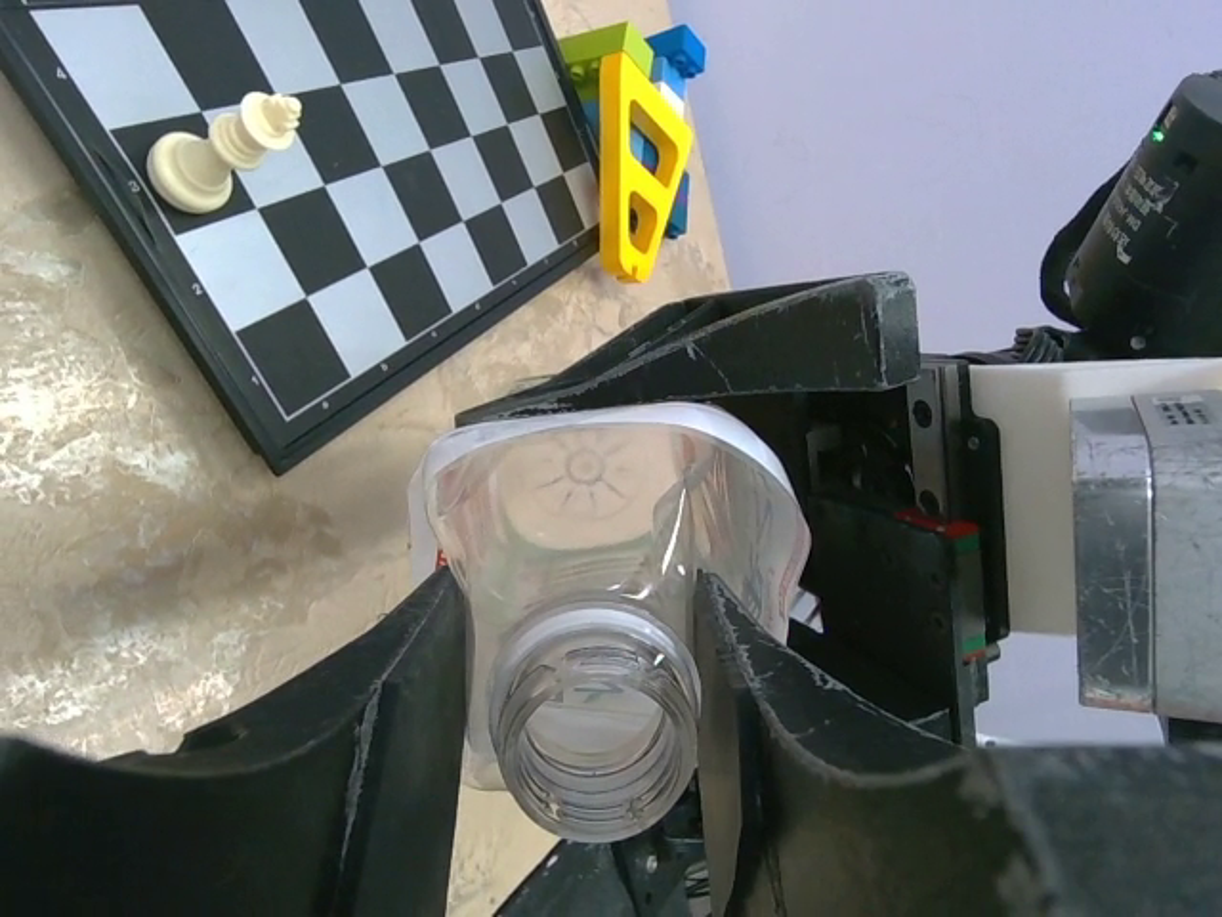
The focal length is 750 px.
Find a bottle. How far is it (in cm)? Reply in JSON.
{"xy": [575, 524], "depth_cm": 15.7}
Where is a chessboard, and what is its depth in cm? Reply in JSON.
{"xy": [430, 199], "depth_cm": 35.1}
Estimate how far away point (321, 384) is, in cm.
28.9
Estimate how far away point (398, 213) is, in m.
0.333
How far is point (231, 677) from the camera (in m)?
0.265
